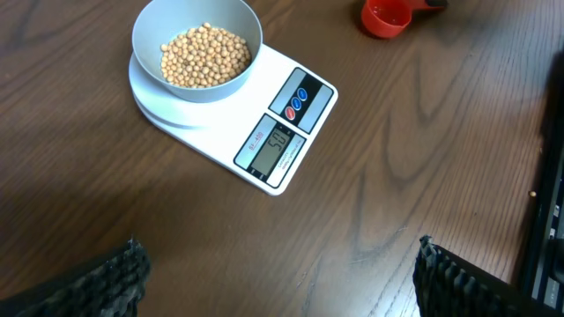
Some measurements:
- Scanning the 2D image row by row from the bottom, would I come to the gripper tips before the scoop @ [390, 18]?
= yes
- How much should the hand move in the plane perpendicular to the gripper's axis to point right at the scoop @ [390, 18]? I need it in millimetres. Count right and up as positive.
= (+151, +74)
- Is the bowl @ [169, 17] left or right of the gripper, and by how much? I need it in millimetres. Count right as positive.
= -119
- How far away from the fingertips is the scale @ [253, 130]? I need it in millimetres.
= 228
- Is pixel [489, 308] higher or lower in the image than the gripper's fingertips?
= lower
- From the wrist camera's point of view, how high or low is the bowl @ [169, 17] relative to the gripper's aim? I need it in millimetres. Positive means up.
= +74
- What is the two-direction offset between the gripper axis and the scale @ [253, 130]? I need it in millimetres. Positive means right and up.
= (-33, -38)
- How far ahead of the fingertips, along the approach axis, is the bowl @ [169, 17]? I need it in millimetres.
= 259
